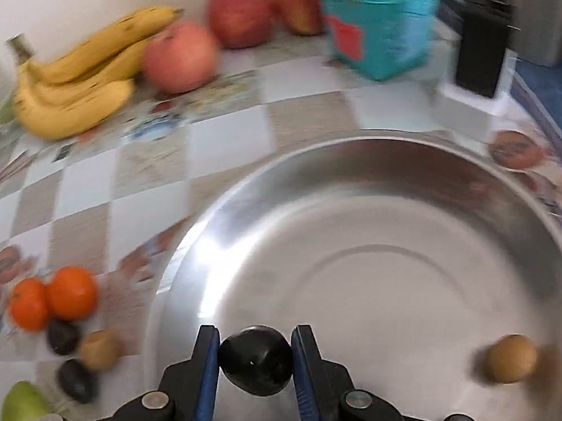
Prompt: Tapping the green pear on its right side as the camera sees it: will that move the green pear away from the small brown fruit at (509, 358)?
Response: yes

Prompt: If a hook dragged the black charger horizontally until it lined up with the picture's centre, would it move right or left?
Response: left

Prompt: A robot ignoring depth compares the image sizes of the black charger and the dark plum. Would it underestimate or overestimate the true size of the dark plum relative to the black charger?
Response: overestimate

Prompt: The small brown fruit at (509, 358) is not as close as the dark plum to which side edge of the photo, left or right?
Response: left

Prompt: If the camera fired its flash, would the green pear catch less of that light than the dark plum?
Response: yes

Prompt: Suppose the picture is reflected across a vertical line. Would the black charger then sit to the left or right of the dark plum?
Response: left

